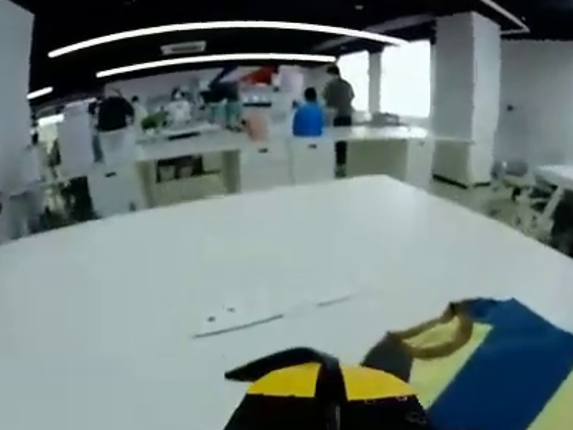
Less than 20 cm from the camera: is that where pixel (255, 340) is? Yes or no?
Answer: No
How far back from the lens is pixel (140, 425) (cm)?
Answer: About 23.3 cm
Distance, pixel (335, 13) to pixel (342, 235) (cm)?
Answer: About 459.9 cm
